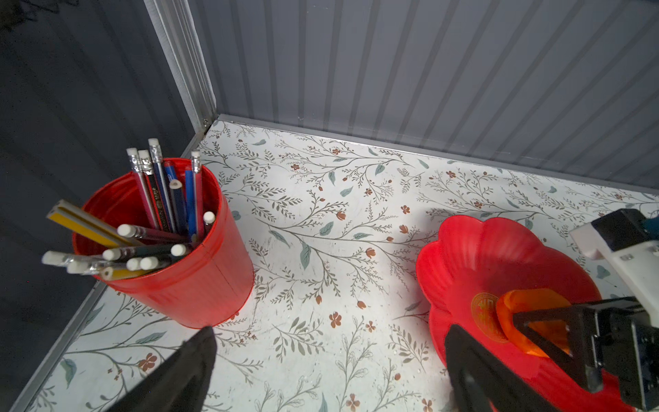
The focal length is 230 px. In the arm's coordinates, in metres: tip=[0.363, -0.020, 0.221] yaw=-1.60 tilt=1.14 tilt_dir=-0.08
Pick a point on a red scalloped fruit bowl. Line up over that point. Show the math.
Red scalloped fruit bowl: pixel (484, 259)
Spot straight below the gripper: (309, 380)
Error right in the image ≈ 0.263 m
Error up in the image ≈ 0.140 m
Image right, in the arm's axes = (cos(yaw), sin(yaw)) = (cos(-1.60), sin(-1.60)) = (-0.029, -1.000)
Image up, in the arm's axes = (-sin(yaw), cos(yaw)) = (1.000, -0.029)
Move = error right × image right + error up × image up = 0.263 × (-0.029, -1.000) + 0.140 × (1.000, -0.029) = (0.132, -0.267) m
New position = tip + move = (0.363, -0.020) + (0.132, -0.267) = (0.495, -0.287) m
Distance to move = √(0.132² + (-0.267)²) = 0.298 m
Lined up already (within 0.02 m)? 0.298 ≥ 0.02, so no
